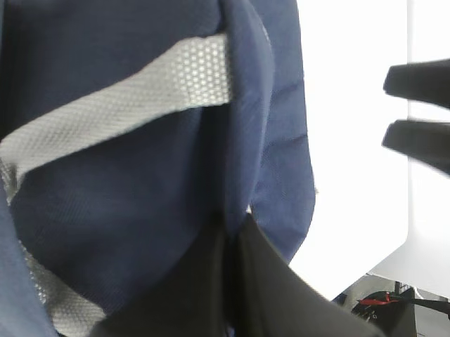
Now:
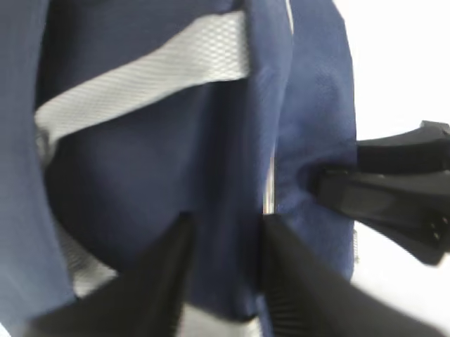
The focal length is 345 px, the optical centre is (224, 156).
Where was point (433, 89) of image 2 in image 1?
out of view
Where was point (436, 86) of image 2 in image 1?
out of view
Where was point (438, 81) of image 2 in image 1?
out of view
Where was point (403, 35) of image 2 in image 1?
out of view
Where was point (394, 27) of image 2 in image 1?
out of view
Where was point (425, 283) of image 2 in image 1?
out of view
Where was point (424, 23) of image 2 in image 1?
out of view
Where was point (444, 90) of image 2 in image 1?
out of view
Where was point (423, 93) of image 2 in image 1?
out of view
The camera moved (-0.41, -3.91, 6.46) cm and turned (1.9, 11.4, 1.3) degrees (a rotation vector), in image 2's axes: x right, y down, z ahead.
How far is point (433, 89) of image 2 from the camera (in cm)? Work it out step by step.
Same point in image 1: out of view, so can't triangulate
Depth ≈ 64.7 cm
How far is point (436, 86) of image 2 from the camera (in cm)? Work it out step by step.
Same point in image 1: out of view, so can't triangulate
Depth ≈ 64.3 cm
